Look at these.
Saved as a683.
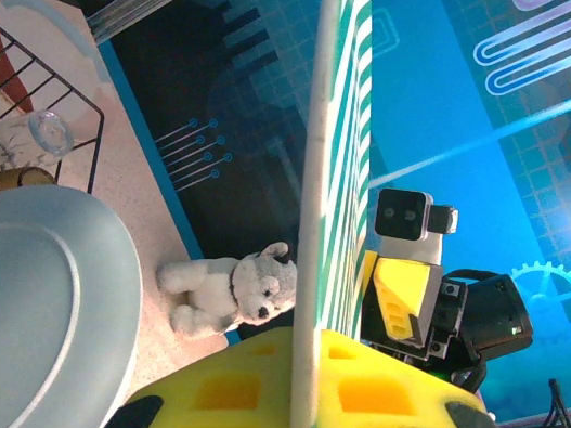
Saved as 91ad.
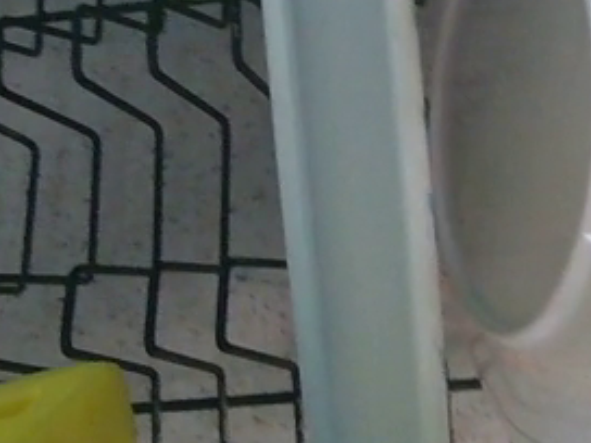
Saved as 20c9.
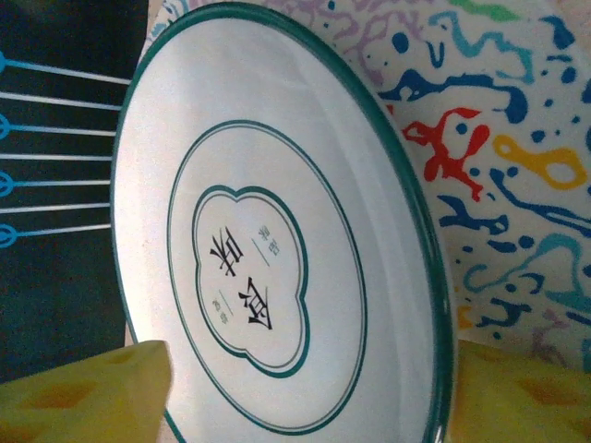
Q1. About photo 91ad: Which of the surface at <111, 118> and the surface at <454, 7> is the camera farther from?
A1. the surface at <111, 118>

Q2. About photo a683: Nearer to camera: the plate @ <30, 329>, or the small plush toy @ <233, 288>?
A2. the plate

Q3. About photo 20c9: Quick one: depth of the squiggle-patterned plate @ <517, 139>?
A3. 8.5 cm

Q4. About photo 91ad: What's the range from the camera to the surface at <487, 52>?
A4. 22.1 cm

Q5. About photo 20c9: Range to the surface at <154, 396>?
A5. 8.4 cm

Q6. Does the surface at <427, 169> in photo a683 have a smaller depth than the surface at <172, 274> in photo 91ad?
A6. no

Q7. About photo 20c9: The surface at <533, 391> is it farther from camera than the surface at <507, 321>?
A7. no

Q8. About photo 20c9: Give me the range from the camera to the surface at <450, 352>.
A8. 8.1 cm

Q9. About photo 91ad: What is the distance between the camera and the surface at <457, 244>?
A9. 24.2 cm

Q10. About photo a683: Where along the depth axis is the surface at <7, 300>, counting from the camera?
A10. 29.4 cm

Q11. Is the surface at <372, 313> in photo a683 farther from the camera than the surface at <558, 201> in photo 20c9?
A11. yes

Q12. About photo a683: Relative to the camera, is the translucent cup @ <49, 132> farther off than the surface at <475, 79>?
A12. no

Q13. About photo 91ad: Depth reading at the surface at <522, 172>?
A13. 19.6 cm

